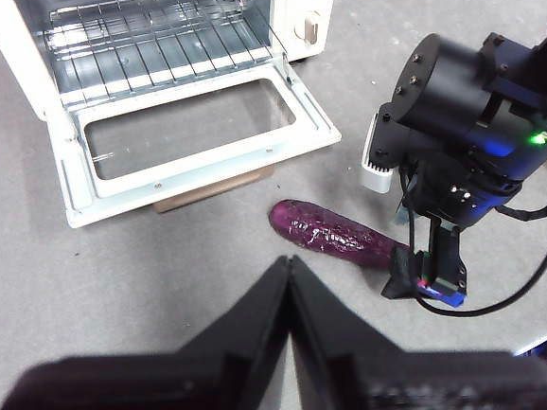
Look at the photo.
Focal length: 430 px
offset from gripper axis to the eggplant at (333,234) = 5 centimeters right, 13 centimeters down
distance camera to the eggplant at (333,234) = 44 centimeters
